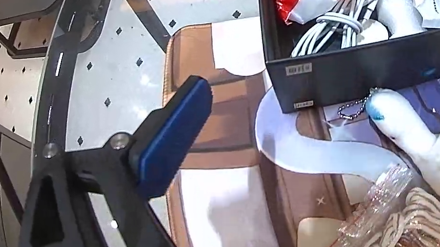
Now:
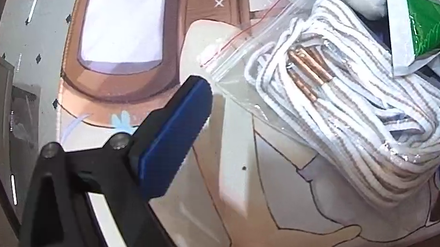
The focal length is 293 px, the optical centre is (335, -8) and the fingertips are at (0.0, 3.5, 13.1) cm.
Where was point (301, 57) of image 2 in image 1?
[405, 246]
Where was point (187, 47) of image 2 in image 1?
[301, 242]
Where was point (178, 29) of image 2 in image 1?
[288, 228]
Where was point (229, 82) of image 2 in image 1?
out of view
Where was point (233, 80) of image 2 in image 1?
out of view
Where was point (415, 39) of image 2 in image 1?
out of view
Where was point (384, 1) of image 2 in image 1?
out of view
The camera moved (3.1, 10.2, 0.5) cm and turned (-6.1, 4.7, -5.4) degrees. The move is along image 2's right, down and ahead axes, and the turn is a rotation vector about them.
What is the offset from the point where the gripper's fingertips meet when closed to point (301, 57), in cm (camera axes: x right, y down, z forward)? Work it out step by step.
Match in image 1: (405, 246)
Lens distortion: too large to triangulate
Estimated depth ≈ 12.4 cm
Right of the camera = (x − centre x) × depth / focal length = (301 − 335) × 12.4 / 293 = -1.4 cm
Down from the camera = (y − centre y) × depth / focal length = (57 − (-8)) × 12.4 / 293 = 2.8 cm
Offset = (right, down, depth) − fingertips = (-1.4, 2.8, 12.4) − (0.0, 3.5, 13.1) = (-1.4, -0.7, -0.7) cm
Is that point where the fingertips would close? yes
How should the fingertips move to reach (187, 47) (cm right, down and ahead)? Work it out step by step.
Match in image 1: (301, 242)
Lens distortion: too large to triangulate
Estimated depth ≈ 13.2 cm
Right of the camera ≈ -7.4 cm
Down from the camera ≈ 2.7 cm
Offset = (right, down, depth) − fingertips = (-7.4, 2.7, 13.2) − (0.0, 3.5, 13.1) = (-7.4, -0.8, 0.1) cm
Is that point where the fingertips would close? no
